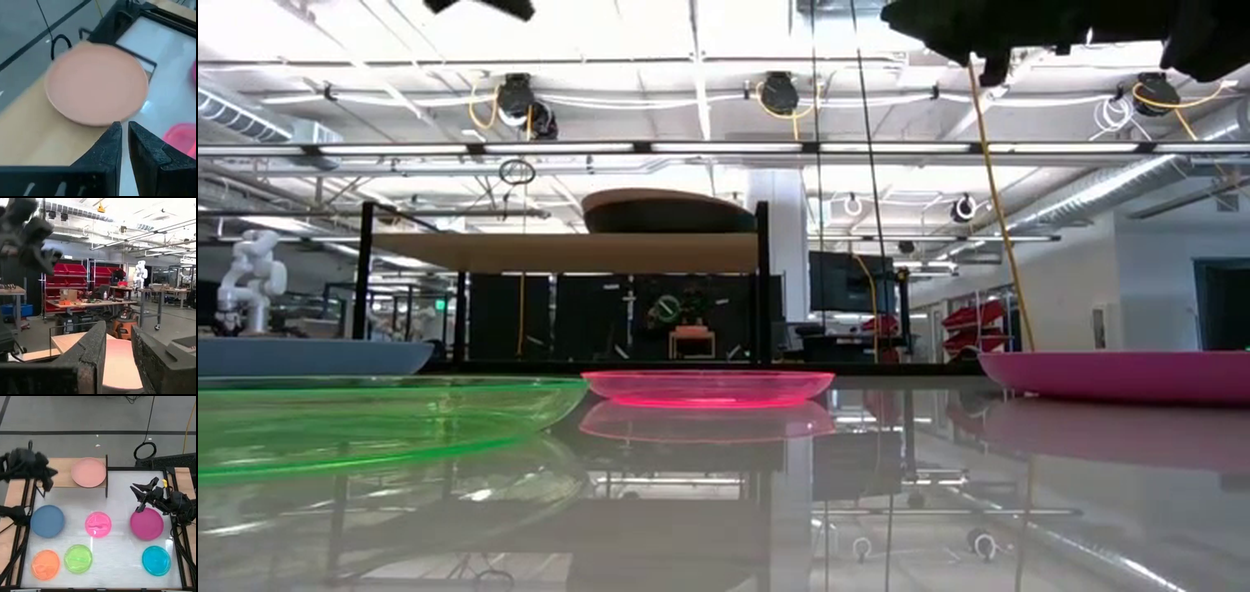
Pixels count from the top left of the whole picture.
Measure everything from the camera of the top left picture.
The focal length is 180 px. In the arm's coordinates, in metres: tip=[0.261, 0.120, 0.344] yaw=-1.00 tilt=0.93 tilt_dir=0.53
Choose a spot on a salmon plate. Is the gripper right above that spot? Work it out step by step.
Salmon plate: pixel (97, 84)
Where the gripper would land: (105, 193)
Error right in the picture: about -0.027 m
Error up in the picture: about 0.191 m
Picture right, in the arm's axes = (cos(yaw), sin(yaw)) = (cos(-1.00), sin(-1.00)) = (0.540, -0.841)
Picture up, in the arm's axes = (-sin(yaw), cos(yaw)) = (0.841, 0.540)
Move = error right * picture right + error up * picture up = -0.027 * (0.540, -0.841) + 0.191 * (0.841, 0.540) = (0.146, 0.126) m
Target = tip + move = (0.261, 0.120) + (0.146, 0.126) = (0.407, 0.246) m
Distance to move = sqrt(0.146^2 + 0.126^2) = 0.193 m
Lined up (within 0.02 m)? 0.193 >= 0.02, so no
